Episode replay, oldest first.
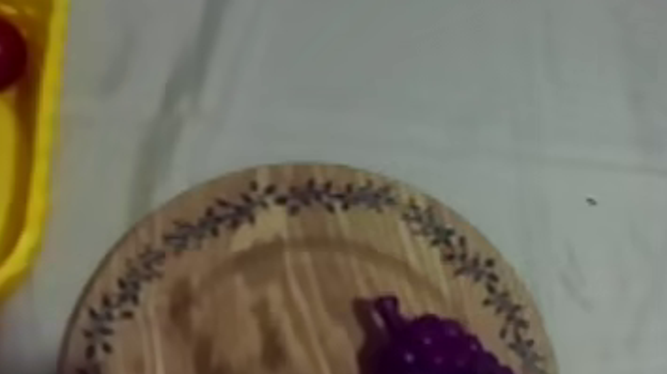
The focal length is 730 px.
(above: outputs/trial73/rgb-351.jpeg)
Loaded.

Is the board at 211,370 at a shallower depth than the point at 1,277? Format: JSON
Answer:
{"estimate": false}
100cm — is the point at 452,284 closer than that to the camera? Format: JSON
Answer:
{"estimate": true}
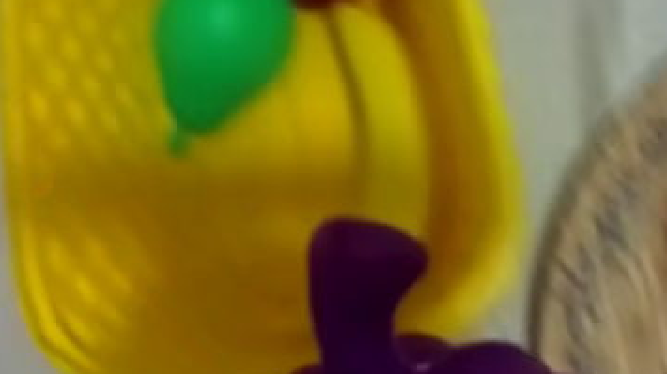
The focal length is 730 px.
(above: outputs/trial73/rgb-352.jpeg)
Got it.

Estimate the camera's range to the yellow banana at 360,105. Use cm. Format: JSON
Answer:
{"estimate_cm": 35.7}
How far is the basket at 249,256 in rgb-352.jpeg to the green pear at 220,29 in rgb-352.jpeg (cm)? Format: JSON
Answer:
{"estimate_cm": 11.2}
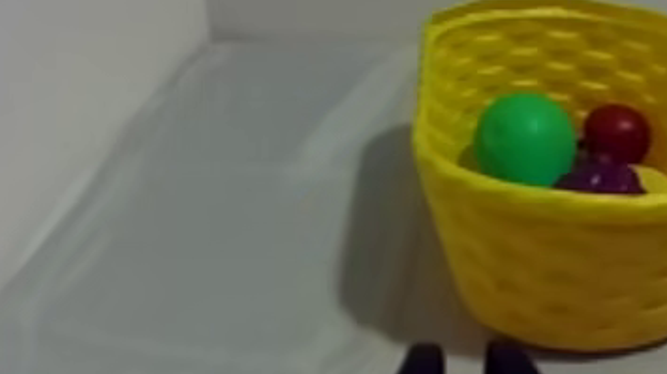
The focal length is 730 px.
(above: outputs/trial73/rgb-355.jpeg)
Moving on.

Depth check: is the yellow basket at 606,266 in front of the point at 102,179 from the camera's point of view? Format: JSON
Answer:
{"estimate": true}
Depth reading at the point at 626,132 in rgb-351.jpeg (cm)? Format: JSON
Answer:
{"estimate_cm": 61.2}
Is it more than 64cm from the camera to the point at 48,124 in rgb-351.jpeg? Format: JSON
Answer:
{"estimate": false}
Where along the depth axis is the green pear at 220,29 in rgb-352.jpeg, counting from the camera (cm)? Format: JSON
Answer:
{"estimate_cm": 33.2}
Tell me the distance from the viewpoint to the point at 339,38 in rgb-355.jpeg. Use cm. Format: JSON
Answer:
{"estimate_cm": 75.0}
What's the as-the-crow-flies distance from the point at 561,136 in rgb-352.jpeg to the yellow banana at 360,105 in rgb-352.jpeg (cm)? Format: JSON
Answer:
{"estimate_cm": 10.2}
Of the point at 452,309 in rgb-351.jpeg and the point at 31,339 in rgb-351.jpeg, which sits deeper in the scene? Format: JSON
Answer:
{"estimate": "point at 452,309 in rgb-351.jpeg"}
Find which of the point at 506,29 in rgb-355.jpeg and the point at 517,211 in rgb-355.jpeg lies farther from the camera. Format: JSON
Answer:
{"estimate": "point at 506,29 in rgb-355.jpeg"}
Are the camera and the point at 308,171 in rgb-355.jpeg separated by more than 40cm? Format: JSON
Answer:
{"estimate": true}
